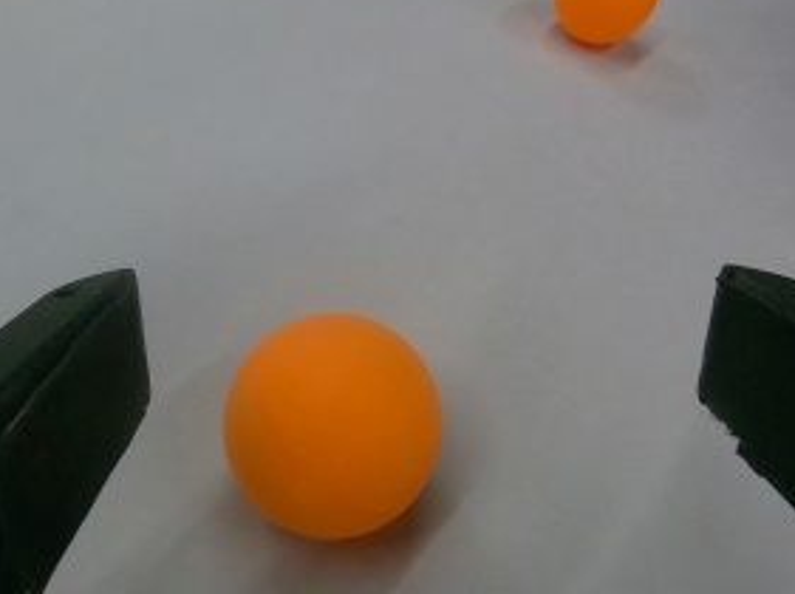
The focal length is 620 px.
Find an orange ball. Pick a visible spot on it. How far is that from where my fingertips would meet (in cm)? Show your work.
Where the fingertips would meet: pixel (415, 295), depth ≈ 11.4 cm
Orange ball: pixel (329, 405), depth ≈ 10.0 cm
Ahead = object depth - fingertip depth = 10.0 - 11.4 = -1.4 cm
Right of the fingertips ≈ -1.5 cm
Down from the fingertips ≈ 1.7 cm
Straight-line distance = √(ahead² + right² + down²) = √((-1.4)² + (-1.5)² + 1.7²) = 2.7 cm
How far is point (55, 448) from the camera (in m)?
0.069
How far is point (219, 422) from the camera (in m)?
0.136
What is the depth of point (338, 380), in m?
0.101
